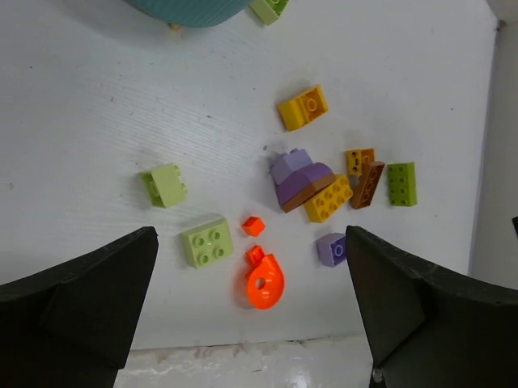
> If you edit the photo so the yellow brick near (326, 202) and the small lime green brick near (167, 191) trade places, would the small lime green brick near (167, 191) then be on the left or right of the yellow brick near (326, 202)?
right
> To push the small lime-green plastic brick near (207, 242) toward the yellow brick near (326, 202), which side of the small lime-green plastic brick near (207, 242) does my hand go on, left or right, from the camera's view?
left
> One statement says the small lime green brick near (167, 191) is right of the image centre; another says it is left. Which should be rejected, the second or the first?
the first
